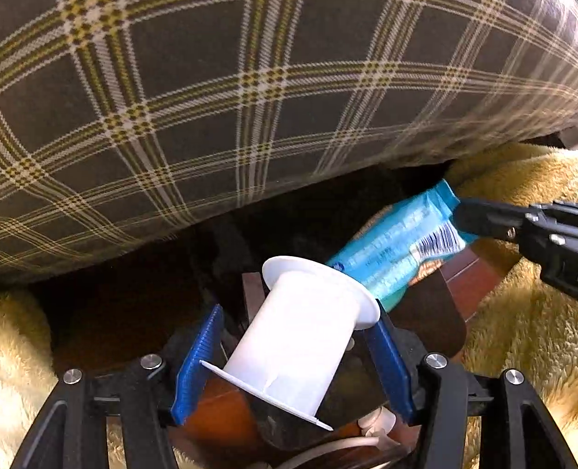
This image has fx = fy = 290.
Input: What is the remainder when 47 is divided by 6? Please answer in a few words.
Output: The remainder is 5.
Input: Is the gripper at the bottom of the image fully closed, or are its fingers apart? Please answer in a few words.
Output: Its fingers are apart.
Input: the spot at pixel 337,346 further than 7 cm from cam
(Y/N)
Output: Y
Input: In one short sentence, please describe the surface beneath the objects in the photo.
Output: The objects are above a dark reddish-brown surface that appears to be a wooden floor.
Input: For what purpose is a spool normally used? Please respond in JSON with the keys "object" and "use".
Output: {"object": "spool", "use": "holding wound material such as thread, ribbon or wire"}
